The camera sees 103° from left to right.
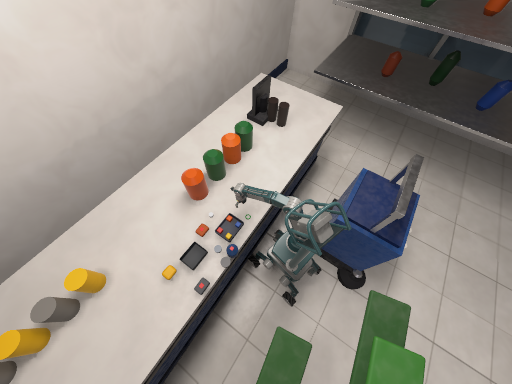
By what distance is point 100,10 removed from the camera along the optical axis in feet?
4.858

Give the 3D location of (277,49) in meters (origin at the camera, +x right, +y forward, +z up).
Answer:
(0.395, 3.753, 2.618)

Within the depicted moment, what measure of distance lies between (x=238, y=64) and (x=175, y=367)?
146.40 inches

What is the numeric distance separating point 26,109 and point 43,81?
228 millimetres

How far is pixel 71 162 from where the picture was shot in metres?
1.828

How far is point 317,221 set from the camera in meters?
0.825

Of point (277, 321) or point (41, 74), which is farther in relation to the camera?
point (277, 321)

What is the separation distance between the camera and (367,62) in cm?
280.4

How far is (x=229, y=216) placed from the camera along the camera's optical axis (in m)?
1.519

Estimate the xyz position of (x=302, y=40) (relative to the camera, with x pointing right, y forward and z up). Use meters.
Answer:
(0.868, 3.814, 2.829)

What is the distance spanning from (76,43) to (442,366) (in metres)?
4.057

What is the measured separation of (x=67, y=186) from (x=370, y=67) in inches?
148.17

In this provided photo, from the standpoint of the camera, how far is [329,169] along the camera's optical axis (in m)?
3.023

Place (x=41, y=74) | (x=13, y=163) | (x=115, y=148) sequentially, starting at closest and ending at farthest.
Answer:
(x=41, y=74)
(x=13, y=163)
(x=115, y=148)

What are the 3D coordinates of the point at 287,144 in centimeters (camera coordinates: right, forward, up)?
(30.3, 196.7, 45.7)

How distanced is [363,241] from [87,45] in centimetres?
261.1

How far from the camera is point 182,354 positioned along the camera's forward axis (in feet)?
6.126

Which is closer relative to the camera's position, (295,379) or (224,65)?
(295,379)

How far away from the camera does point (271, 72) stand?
3.956 metres

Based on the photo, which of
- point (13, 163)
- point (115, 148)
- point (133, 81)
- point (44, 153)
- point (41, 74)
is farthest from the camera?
point (115, 148)

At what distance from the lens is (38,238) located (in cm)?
192.1

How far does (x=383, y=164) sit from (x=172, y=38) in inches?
124.58

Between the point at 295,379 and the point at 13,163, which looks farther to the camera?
the point at 13,163
